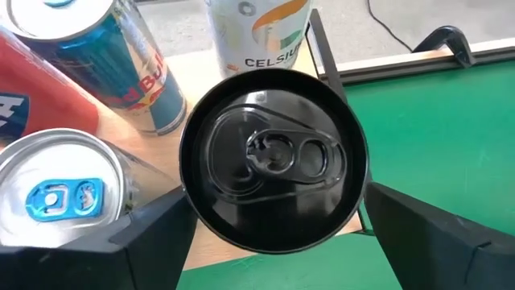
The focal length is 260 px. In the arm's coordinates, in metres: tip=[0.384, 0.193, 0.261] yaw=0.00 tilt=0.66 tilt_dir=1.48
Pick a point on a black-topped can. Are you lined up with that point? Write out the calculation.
Black-topped can: at (274, 156)
Spot straight below the gripper: (283, 193)
Offset right in the picture: about -0.007 m
Offset up in the picture: about 0.009 m
Picture right, in the arm's axes = (cos(yaw), sin(yaw)) = (cos(0.00), sin(0.00)) = (1.000, 0.000)
Picture up, in the arm's axes = (-sin(yaw), cos(yaw)) = (0.000, 1.000)
Move = offset right * picture right + offset up * picture up = -0.007 * (1.000, 0.000) + 0.009 * (0.000, 1.000) = (-0.007, 0.009) m
Goal = tip + move = (0.384, 0.193) + (-0.007, 0.009) = (0.377, 0.202) m
Distance to move = sqrt((-0.007)^2 + 0.009^2) = 0.011 m
Lined up (within 0.02 m)? 0.011 < 0.02, so yes
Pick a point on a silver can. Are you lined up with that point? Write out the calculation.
Silver can: at (76, 182)
Spot straight below the gripper: (283, 193)
Offset right in the picture: about -0.076 m
Offset up in the picture: about 0.001 m
Picture right, in the arm's axes = (cos(yaw), sin(yaw)) = (cos(0.00), sin(0.00)) = (1.000, 0.000)
Picture up, in the arm's axes = (-sin(yaw), cos(yaw)) = (0.000, 1.000)
Move = offset right * picture right + offset up * picture up = -0.076 * (1.000, 0.000) + 0.001 * (0.000, 1.000) = (-0.076, 0.001) m
Goal = tip + move = (0.384, 0.193) + (-0.076, 0.001) = (0.308, 0.194) m
Distance to move = sqrt((-0.076)^2 + 0.001^2) = 0.076 m
Lined up (within 0.02 m)? 0.076 >= 0.02, so no
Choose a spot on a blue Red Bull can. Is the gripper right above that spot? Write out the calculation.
Blue Red Bull can: at (90, 35)
Spot straight below the gripper: (283, 193)
Offset right in the picture: about -0.085 m
Offset up in the picture: about 0.065 m
Picture right, in the arm's axes = (cos(yaw), sin(yaw)) = (cos(0.00), sin(0.00)) = (1.000, 0.000)
Picture up, in the arm's axes = (-sin(yaw), cos(yaw)) = (0.000, 1.000)
Move = offset right * picture right + offset up * picture up = -0.085 * (1.000, 0.000) + 0.065 * (0.000, 1.000) = (-0.085, 0.065) m
Goal = tip + move = (0.384, 0.193) + (-0.085, 0.065) = (0.299, 0.258) m
Distance to move = sqrt((-0.085)^2 + 0.065^2) = 0.107 m
Lined up (within 0.02 m)? 0.107 >= 0.02, so no
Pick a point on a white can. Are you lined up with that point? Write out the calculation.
White can: at (258, 26)
Spot straight below the gripper: (283, 193)
Offset right in the picture: about -0.012 m
Offset up in the picture: about 0.073 m
Picture right, in the arm's axes = (cos(yaw), sin(yaw)) = (cos(0.00), sin(0.00)) = (1.000, 0.000)
Picture up, in the arm's axes = (-sin(yaw), cos(yaw)) = (0.000, 1.000)
Move = offset right * picture right + offset up * picture up = -0.012 * (1.000, 0.000) + 0.073 * (0.000, 1.000) = (-0.012, 0.073) m
Goal = tip + move = (0.384, 0.193) + (-0.012, 0.073) = (0.372, 0.266) m
Distance to move = sqrt((-0.012)^2 + 0.073^2) = 0.074 m
Lined up (within 0.02 m)? 0.074 >= 0.02, so no
